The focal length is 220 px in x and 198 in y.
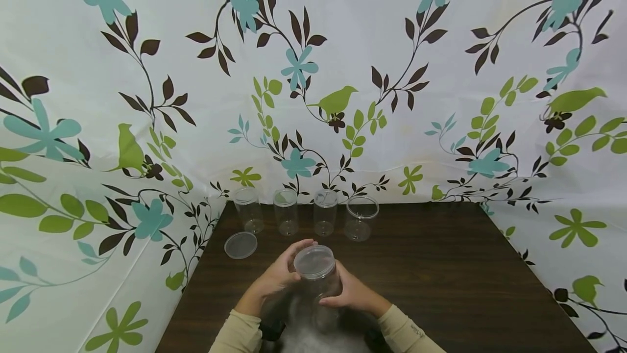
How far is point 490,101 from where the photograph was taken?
0.532m

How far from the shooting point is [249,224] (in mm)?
778

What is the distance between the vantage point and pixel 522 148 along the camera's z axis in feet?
1.995

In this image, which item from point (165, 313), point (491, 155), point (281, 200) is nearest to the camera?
point (165, 313)

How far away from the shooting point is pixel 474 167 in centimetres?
67.8

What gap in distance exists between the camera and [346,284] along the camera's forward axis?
1.552 feet

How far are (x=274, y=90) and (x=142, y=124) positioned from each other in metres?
0.271

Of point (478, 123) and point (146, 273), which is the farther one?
point (478, 123)

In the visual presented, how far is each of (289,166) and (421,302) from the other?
0.545 metres

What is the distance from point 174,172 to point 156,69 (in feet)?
0.743

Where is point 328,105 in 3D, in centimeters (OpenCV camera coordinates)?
(2.8, -18.4, 52.6)

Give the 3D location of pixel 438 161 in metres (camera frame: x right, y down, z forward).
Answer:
(0.376, -0.052, 0.692)

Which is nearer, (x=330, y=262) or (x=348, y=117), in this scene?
(x=330, y=262)

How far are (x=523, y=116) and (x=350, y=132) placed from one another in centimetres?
42.6

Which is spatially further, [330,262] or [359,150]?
[359,150]

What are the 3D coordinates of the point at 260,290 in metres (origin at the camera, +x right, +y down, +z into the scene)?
(-0.108, 0.243, 0.433)

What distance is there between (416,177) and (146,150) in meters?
0.744

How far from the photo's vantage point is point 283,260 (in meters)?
0.474

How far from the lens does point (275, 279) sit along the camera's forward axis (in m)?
0.447

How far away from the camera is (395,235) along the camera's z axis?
786 millimetres

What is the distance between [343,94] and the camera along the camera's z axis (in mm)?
502

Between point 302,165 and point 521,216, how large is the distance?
710mm

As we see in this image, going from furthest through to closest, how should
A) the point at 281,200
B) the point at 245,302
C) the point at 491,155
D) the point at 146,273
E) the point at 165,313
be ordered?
the point at 281,200 → the point at 491,155 → the point at 165,313 → the point at 146,273 → the point at 245,302
